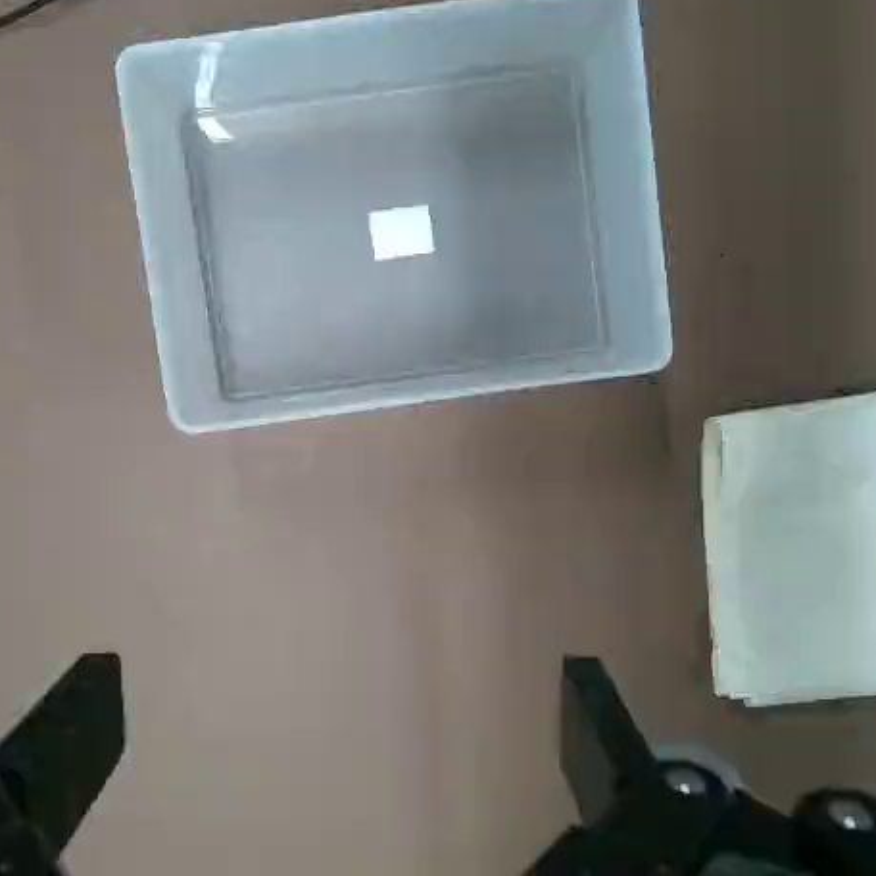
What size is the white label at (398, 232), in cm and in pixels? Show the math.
Real size ≈ 4.5 cm
Edge pixels: (372, 236), (431, 229)
Size in the image = √((431 − 372)² + (236 − 229)²) = 59 px
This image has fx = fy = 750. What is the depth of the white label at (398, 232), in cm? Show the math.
Distance = focal length × real size / size in the image = 750 × 4.5 / 59 = 57.2 cm
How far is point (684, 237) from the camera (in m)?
0.56
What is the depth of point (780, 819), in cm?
9.7
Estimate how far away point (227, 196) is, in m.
0.56
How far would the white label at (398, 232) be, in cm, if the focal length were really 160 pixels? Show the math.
Distance = focal length × real size / size in the image = 160 × 4.5 / 59 = 12.2 cm
